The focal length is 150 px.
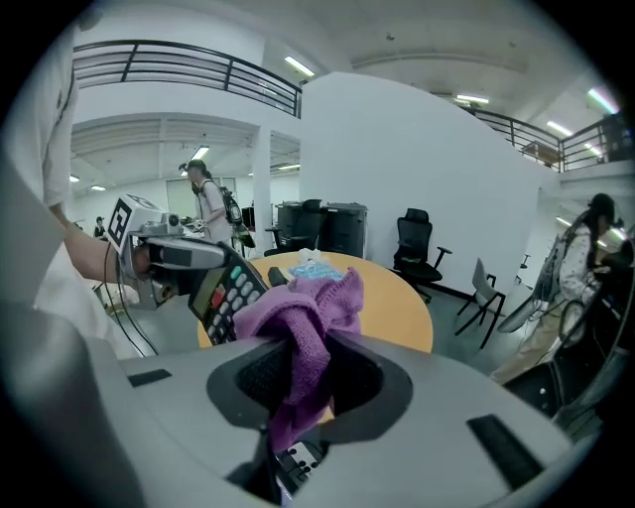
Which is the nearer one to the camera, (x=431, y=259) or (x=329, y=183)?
(x=431, y=259)

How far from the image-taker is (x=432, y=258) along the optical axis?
5.935 feet

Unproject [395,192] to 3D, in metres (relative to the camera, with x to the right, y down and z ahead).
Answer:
(1.145, -0.885, 1.863)

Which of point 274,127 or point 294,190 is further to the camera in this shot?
point 294,190

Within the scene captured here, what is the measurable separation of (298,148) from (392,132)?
2.653 m

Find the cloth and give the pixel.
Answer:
(303, 327)

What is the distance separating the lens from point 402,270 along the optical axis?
160.3 centimetres

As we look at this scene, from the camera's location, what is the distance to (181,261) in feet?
0.464

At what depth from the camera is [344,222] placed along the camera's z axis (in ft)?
5.676

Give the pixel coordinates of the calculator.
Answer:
(226, 294)

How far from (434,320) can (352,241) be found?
1.355 metres

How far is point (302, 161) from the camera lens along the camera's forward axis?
262.5 centimetres

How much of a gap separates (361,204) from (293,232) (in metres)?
1.137

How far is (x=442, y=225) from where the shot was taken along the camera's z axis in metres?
1.626

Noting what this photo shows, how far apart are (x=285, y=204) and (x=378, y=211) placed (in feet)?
4.588

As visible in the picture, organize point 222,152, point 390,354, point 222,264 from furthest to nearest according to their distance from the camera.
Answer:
point 222,152 → point 222,264 → point 390,354

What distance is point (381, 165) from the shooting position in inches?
72.70

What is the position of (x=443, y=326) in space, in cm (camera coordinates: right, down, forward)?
(142.0, 78.3, 125.1)

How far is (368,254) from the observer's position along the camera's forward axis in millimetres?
2347
